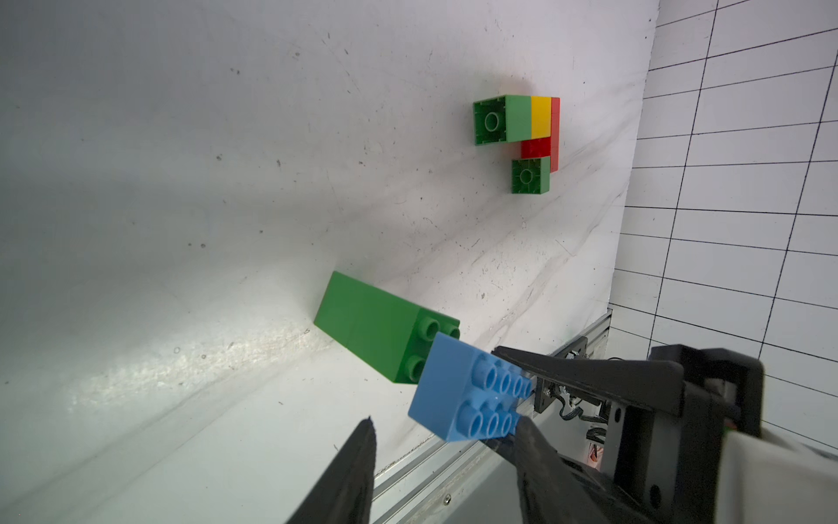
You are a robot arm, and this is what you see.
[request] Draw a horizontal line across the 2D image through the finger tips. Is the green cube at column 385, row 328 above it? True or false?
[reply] true
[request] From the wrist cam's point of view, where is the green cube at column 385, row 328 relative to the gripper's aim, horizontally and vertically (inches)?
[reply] left 0.9 in; up 0.1 in
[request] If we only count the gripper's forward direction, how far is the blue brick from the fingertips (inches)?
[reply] about 0.6 in
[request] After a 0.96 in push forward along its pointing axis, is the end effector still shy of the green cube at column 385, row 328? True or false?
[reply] true
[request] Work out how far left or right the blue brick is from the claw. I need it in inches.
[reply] right 0.5 in
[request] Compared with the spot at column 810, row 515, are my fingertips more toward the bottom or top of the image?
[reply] top
